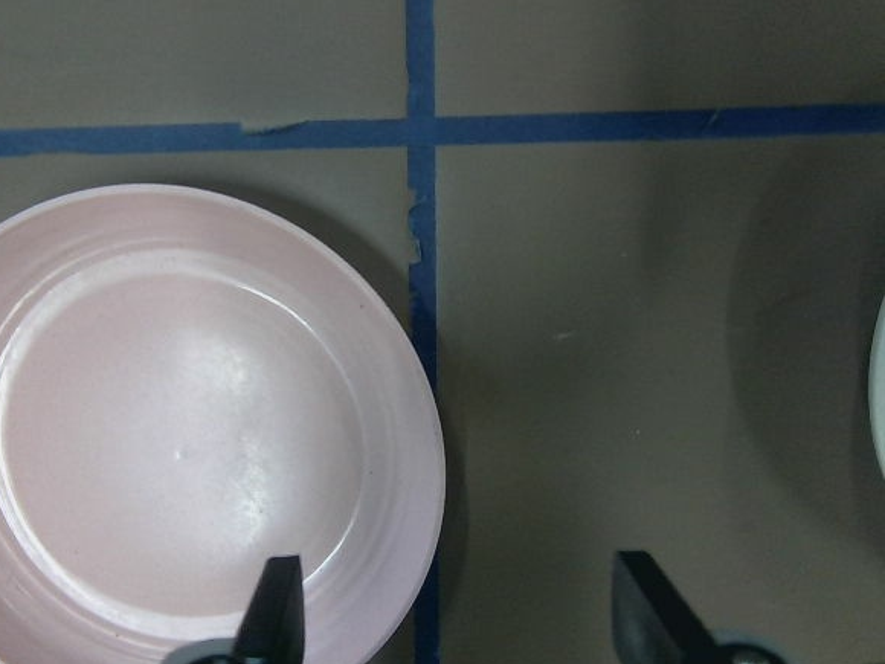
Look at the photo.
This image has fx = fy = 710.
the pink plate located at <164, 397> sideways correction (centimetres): left 10.4
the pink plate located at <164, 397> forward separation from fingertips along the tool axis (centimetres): 11.3
